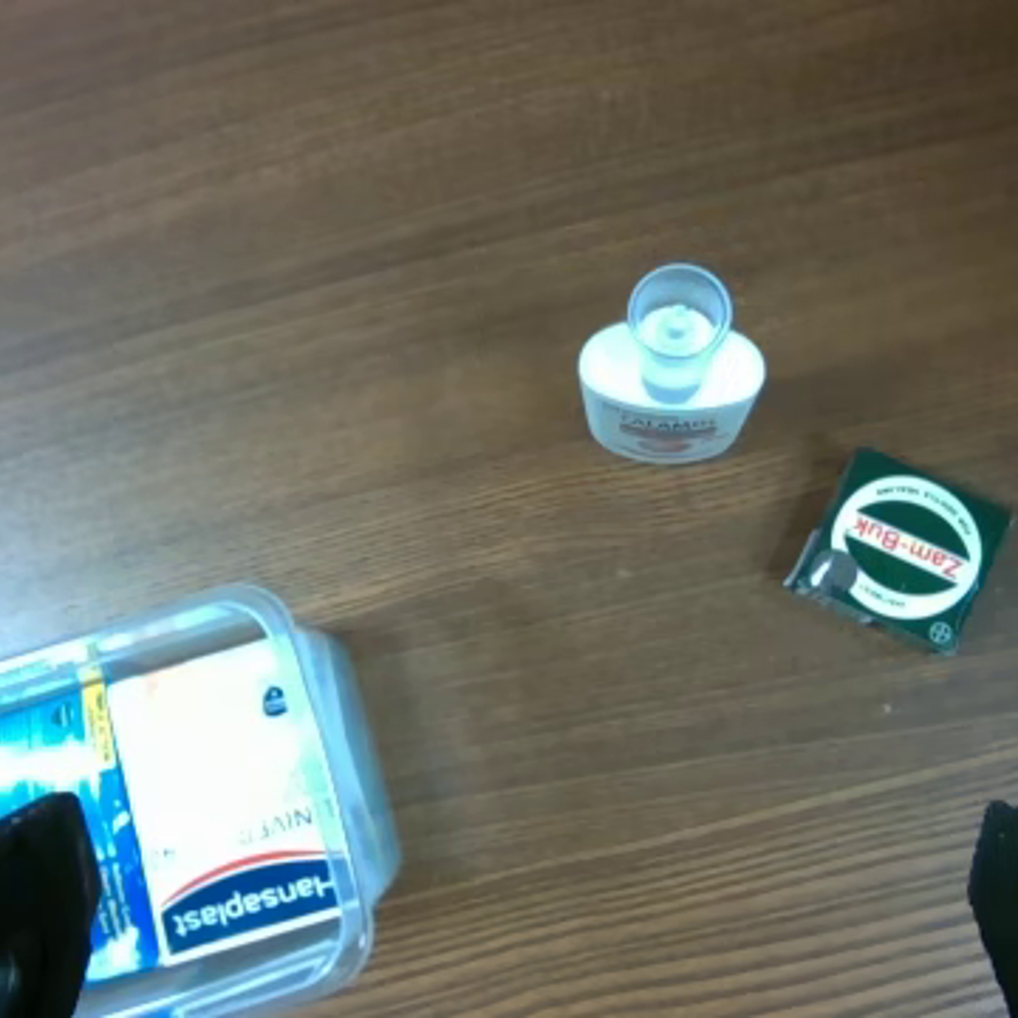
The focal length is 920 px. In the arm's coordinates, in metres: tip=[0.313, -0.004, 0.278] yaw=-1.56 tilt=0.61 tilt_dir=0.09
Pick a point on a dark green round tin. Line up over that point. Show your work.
Dark green round tin: at (900, 544)
Going straight down, the gripper lands at: (599, 716)
Error right in the picture: about 0.118 m
Error up in the picture: about 0.068 m
Picture right, in the arm's axes = (cos(yaw), sin(yaw)) = (cos(-1.56), sin(-1.56)) = (0.011, -1.000)
Picture up, in the arm's axes = (-sin(yaw), cos(yaw)) = (1.000, 0.011)
Move = error right * picture right + error up * picture up = 0.118 * (0.011, -1.000) + 0.068 * (1.000, 0.011) = (0.069, -0.117) m
Goal = tip + move = (0.313, -0.004) + (0.069, -0.117) = (0.382, -0.121) m
Distance to move = sqrt(0.069^2 + (-0.117)^2) = 0.136 m
Lined up to begin with (within 0.02 m)? 0.136 >= 0.02, so no
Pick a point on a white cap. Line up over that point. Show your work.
White cap: at (668, 369)
Going straight down, the gripper lands at: (599, 716)
Error right in the picture: about 0.023 m
Error up in the picture: about 0.112 m
Picture right, in the arm's axes = (cos(yaw), sin(yaw)) = (cos(-1.56), sin(-1.56)) = (0.011, -1.000)
Picture up, in the arm's axes = (-sin(yaw), cos(yaw)) = (1.000, 0.011)
Move = error right * picture right + error up * picture up = 0.023 * (0.011, -1.000) + 0.112 * (1.000, 0.011) = (0.112, -0.022) m
Goal = tip + move = (0.313, -0.004) + (0.112, -0.022) = (0.425, -0.026) m
Distance to move = sqrt(0.112^2 + (-0.022)^2) = 0.114 m
Lined up to begin with (within 0.02 m)? 0.114 >= 0.02, so no
